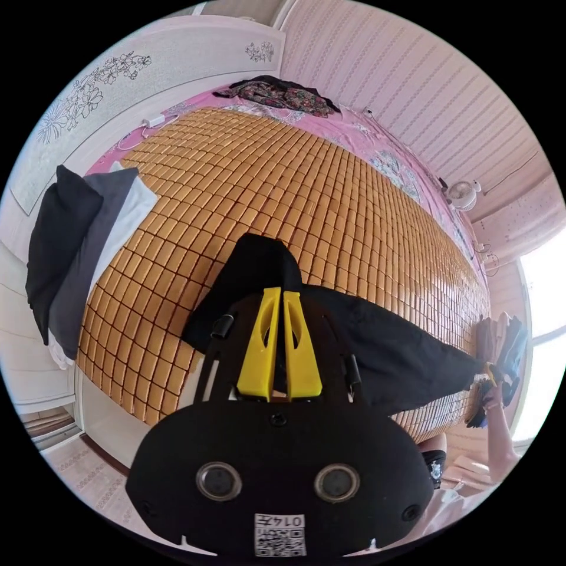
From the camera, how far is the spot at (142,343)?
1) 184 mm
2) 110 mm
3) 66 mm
1
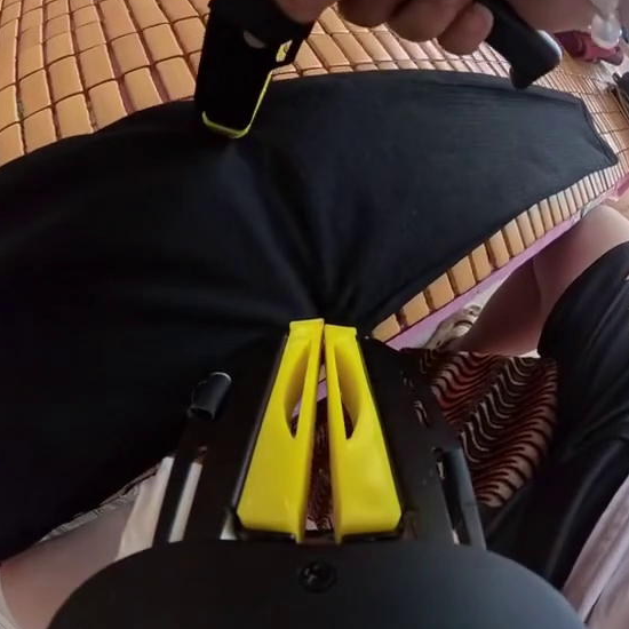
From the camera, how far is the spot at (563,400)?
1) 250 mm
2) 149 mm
1
